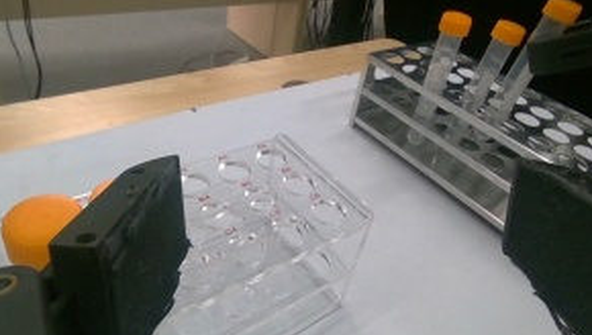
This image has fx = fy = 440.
Of the surface at <33, 237> and the surface at <513, 331>, the one with the larger depth is the surface at <513, 331>.
Of the surface at <511, 315> and the surface at <17, 111>, the camera is farther from the surface at <17, 111>.
Of the surface at <301, 97> and the surface at <523, 291>, the one farther from the camera is the surface at <301, 97>.
Relative to the camera, the surface at <170, 25> sits at a depth of 2.337 m.
